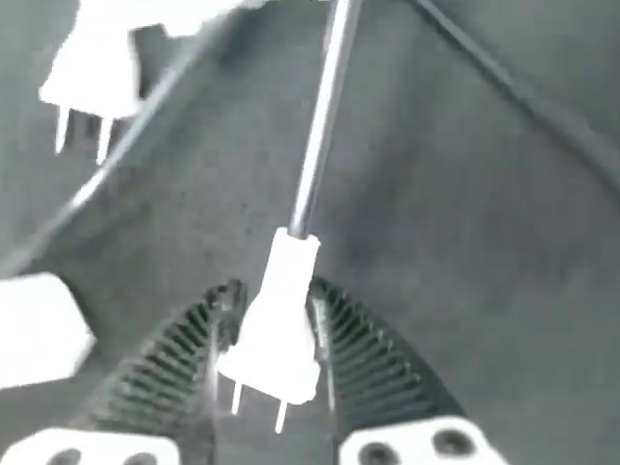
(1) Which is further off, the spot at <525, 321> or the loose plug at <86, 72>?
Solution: The spot at <525, 321>.
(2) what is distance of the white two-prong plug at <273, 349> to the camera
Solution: Around 4.6 in.
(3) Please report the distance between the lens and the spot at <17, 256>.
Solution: Around 6.2 in.
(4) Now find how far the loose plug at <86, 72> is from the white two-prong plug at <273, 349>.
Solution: Around 3.4 in.
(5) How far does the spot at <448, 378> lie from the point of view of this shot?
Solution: Around 6.9 in.
